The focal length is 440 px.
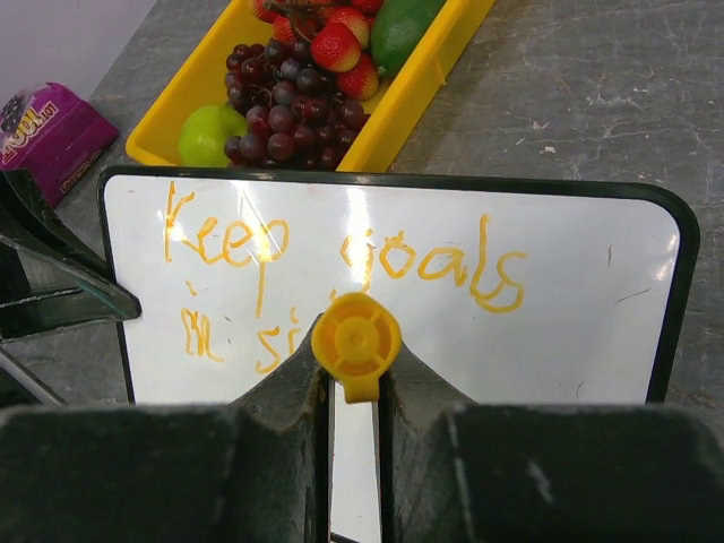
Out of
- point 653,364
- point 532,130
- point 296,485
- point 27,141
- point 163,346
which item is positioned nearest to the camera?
point 296,485

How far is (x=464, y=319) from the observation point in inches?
7.50

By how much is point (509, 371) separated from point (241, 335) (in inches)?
5.56

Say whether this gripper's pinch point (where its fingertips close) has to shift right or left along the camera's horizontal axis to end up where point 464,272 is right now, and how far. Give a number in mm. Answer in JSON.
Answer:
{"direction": "right", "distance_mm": 46}

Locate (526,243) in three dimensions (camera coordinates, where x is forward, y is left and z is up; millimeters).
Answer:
(173, -65, 11)

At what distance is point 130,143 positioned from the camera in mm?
413

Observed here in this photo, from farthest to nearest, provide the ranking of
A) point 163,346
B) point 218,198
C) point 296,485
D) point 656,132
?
1. point 656,132
2. point 163,346
3. point 218,198
4. point 296,485

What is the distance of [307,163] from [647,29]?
11.17 inches

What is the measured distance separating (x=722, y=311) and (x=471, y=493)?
296 mm

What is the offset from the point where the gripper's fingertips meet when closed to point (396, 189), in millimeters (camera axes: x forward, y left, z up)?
(40, -18, 53)

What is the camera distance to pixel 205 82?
17.46 inches

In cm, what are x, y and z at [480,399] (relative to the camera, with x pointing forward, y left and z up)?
(19.5, -5.3, -5.7)

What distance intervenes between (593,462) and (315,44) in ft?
1.266

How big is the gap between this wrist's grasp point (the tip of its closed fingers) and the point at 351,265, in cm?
6.1

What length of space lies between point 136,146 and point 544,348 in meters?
0.398

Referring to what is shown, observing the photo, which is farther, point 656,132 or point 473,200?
point 656,132

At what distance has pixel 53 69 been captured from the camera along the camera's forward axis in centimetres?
62.3

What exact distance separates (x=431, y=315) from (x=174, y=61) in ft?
1.757

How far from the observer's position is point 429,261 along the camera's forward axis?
0.626 ft

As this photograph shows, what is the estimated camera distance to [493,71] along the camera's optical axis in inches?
14.76

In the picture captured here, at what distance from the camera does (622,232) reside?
0.522 feet

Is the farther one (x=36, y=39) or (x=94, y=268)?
(x=36, y=39)

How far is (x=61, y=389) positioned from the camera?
0.414m

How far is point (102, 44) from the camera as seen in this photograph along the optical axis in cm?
64.8

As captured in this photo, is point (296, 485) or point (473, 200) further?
point (473, 200)

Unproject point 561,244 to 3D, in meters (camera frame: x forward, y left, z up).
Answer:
(0.168, -0.077, 0.010)

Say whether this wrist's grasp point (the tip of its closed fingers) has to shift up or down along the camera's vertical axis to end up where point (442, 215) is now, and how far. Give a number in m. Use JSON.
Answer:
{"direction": "up", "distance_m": 0.042}
